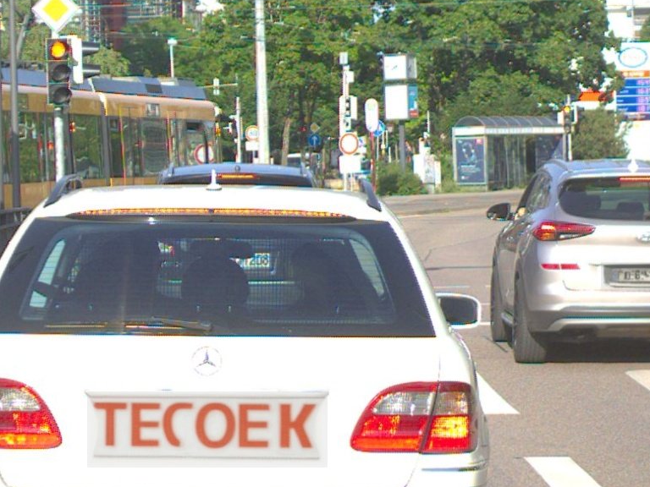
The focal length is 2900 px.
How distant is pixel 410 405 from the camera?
8.42 m

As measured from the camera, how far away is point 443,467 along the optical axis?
8.17 meters

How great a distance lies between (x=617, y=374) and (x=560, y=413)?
11.0ft

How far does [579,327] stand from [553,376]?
75 centimetres

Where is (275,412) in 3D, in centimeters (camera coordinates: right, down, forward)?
(-14, 49, 846)

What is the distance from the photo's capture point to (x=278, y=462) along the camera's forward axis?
842 centimetres

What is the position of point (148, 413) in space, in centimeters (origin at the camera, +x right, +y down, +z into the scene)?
(-55, 53, 911)

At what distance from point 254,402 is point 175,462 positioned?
1.55 ft

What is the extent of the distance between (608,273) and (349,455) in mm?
14145

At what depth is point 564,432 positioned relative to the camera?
57.2ft

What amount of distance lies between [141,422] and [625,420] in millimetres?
10189

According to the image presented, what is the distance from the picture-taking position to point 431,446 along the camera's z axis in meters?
8.43

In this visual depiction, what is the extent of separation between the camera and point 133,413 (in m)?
8.32

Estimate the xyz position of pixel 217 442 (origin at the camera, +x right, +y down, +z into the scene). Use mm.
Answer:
(-314, 576, 8429)

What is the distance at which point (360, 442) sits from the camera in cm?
842

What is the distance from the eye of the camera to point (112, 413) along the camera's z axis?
27.3ft

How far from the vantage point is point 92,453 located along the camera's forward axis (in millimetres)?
8397
